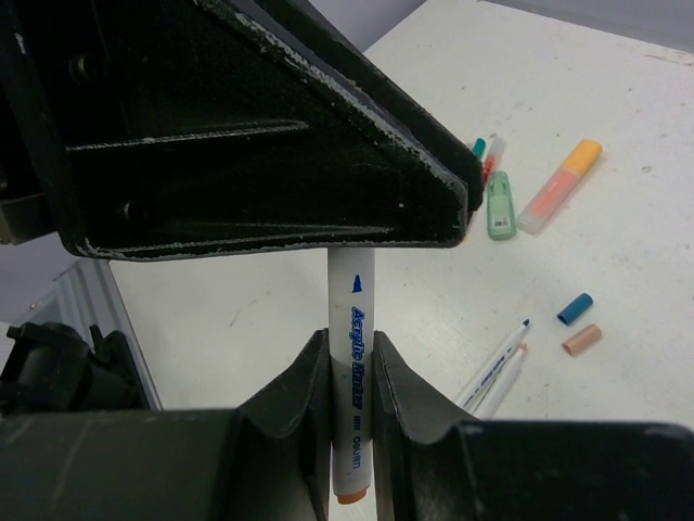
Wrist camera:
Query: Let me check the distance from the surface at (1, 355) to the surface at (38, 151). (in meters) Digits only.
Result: 0.382
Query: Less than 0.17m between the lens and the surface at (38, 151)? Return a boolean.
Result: True
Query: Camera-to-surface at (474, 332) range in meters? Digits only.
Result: 0.392
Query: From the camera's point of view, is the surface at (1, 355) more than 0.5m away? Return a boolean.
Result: False
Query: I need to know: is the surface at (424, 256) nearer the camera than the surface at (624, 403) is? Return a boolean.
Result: False
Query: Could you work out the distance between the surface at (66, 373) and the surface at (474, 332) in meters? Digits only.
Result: 0.381
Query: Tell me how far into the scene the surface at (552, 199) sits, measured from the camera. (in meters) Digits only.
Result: 0.417
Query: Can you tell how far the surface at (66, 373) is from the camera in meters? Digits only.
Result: 0.393
